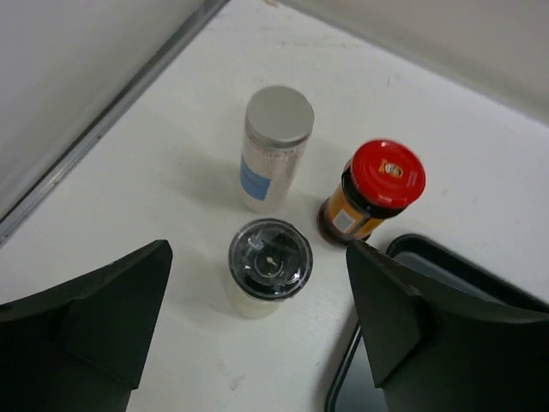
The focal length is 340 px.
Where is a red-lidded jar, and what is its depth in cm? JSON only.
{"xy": [383, 175], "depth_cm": 28.3}
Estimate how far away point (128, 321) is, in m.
0.107
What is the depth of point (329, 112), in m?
0.477
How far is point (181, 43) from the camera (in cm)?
49.9
